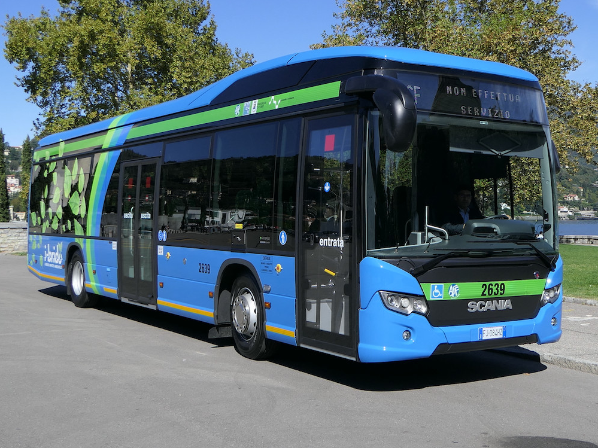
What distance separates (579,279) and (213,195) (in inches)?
454

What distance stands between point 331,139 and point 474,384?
116 inches

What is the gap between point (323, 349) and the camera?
25.0ft

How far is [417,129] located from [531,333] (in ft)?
8.01

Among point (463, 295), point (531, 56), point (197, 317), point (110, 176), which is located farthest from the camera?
point (531, 56)

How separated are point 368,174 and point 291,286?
1.82 meters

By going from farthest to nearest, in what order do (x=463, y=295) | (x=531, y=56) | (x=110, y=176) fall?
(x=531, y=56)
(x=110, y=176)
(x=463, y=295)

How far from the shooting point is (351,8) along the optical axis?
106ft

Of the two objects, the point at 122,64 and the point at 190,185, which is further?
the point at 122,64

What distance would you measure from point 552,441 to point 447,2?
102 ft

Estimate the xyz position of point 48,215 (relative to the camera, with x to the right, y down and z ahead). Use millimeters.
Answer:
(-5067, -172, 15867)

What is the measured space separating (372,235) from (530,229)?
1.85 metres

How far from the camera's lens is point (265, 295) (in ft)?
28.5

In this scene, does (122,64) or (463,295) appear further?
(122,64)

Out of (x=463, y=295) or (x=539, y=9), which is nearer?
(x=463, y=295)

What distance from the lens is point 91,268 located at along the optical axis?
1376 cm

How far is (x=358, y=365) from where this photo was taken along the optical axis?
890cm

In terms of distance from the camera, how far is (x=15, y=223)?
124 feet

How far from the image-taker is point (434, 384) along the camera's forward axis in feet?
25.3

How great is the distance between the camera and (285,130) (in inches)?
332

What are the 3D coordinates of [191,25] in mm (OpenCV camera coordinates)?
(-5680, -10560, 41256)

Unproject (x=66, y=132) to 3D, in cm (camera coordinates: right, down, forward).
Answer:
(-460, -181, 1553)

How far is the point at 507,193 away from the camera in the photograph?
25.0 feet
